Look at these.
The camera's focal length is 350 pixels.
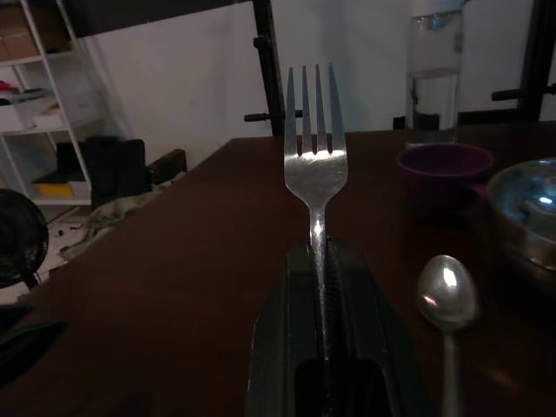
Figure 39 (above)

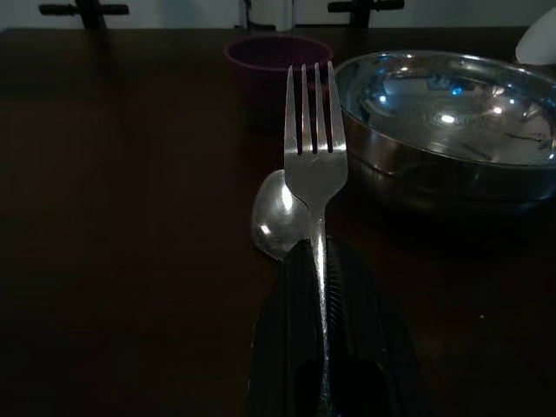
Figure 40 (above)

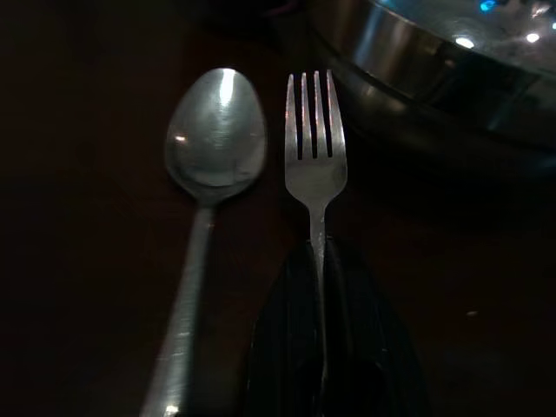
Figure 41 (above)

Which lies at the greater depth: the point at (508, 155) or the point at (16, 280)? point at (508, 155)
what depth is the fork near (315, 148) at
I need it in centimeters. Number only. 13.1
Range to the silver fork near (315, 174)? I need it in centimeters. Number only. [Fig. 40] 12.7
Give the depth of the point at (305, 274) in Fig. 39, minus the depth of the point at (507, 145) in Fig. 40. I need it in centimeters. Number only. -16.5
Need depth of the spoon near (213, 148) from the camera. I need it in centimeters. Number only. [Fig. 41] 12.8
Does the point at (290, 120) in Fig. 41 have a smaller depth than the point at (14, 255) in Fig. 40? Yes.
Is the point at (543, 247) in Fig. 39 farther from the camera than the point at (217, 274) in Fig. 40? Yes.
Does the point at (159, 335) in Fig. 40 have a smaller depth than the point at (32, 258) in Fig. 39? Yes.
